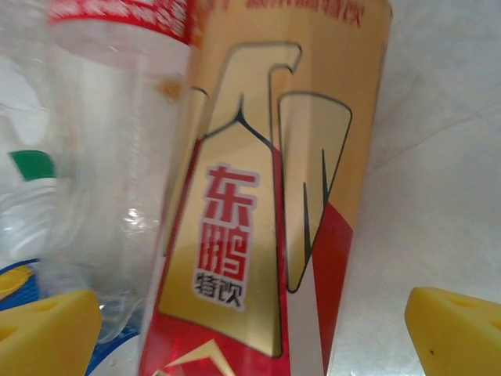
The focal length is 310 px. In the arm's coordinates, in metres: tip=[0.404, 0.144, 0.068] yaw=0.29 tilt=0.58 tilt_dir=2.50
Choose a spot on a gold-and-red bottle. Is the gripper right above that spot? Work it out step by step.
Gold-and-red bottle: at (266, 197)
Going straight down, the gripper lands at: (251, 305)
Gap right in the picture ~ 0.010 m
Gap up in the picture ~ 0.033 m
Picture right, in the arm's axes = (cos(yaw), sin(yaw)) = (cos(0.29), sin(0.29)) = (0.958, 0.286)
Picture up, in the arm's axes = (-sin(yaw), cos(yaw)) = (-0.286, 0.958)
Move = gap right * picture right + gap up * picture up = 0.010 * (0.958, 0.286) + 0.033 * (-0.286, 0.958) = (0.000, 0.034) m
New position = tip + move = (0.404, 0.144) + (0.000, 0.034) = (0.404, 0.178) m
Length of the move = sqrt(0.000**2 + 0.034**2) = 0.034 m
Lined up (within 0.02 m)? 0.034 >= 0.02, so no
